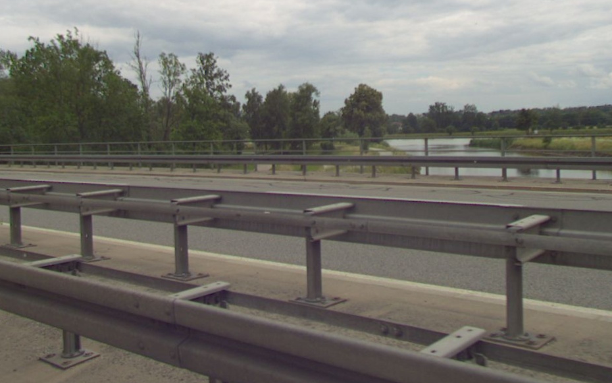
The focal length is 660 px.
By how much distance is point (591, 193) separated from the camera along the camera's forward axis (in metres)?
14.9

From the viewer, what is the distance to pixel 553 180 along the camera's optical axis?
17.3 metres

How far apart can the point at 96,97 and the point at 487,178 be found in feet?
162

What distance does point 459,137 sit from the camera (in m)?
18.8

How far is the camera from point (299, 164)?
2091 cm

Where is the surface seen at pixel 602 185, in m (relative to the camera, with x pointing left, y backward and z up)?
(-6.87, -15.73, 0.17)

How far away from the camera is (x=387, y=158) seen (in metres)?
18.9

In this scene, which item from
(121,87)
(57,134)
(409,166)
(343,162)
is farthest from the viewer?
(57,134)

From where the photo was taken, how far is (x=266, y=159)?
21.8 meters

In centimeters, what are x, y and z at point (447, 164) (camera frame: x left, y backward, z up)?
(-377, -1785, 72)

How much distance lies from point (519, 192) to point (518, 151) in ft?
8.72

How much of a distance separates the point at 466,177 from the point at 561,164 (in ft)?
10.00

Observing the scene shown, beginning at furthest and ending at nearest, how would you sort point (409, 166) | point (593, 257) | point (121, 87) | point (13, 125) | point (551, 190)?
point (13, 125)
point (121, 87)
point (409, 166)
point (551, 190)
point (593, 257)

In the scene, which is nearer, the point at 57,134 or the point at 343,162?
the point at 343,162

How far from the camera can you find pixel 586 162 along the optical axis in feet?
51.6

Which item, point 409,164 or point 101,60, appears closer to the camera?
point 409,164

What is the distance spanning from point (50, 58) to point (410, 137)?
48.1m

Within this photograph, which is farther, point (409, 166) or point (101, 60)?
point (101, 60)

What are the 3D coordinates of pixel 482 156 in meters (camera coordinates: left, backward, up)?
(-4.53, -17.17, 0.90)

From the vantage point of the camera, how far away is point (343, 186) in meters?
18.5

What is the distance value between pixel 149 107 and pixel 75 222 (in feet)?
181

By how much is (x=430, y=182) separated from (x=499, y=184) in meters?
1.85

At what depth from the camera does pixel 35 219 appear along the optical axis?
1038 centimetres
